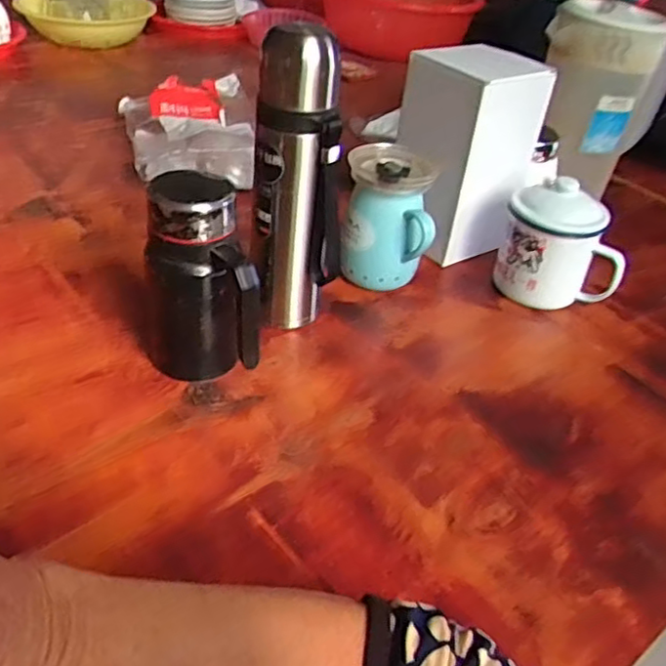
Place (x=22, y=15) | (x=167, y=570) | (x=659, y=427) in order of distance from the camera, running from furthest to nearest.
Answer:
(x=22, y=15)
(x=659, y=427)
(x=167, y=570)

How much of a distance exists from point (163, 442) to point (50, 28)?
106.4cm

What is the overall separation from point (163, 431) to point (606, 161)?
59.2 centimetres

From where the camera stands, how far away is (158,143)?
84.0 cm

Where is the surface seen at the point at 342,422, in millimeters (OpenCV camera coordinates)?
(7, 69, 524)

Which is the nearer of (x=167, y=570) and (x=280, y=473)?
(x=167, y=570)

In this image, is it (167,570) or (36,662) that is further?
(167,570)

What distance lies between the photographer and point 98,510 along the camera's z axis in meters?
0.441

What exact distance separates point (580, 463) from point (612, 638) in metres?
0.148

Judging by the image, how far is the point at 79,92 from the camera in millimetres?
1082

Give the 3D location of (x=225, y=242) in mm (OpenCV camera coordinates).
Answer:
(-79, -66, 493)

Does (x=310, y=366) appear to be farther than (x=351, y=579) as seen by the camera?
Yes

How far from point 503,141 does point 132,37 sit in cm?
89.6

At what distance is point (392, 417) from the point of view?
532 millimetres

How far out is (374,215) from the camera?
634mm

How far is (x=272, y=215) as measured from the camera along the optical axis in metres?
0.553

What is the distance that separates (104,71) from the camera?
1.171m

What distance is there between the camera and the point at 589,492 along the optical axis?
506 millimetres

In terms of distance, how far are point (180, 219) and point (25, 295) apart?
0.235 meters

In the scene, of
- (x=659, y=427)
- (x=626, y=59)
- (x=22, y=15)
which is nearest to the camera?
(x=659, y=427)

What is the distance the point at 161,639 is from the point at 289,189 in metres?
0.387

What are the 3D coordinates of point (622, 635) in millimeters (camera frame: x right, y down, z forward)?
(178, 185, 414)

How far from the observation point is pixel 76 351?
55.8 centimetres
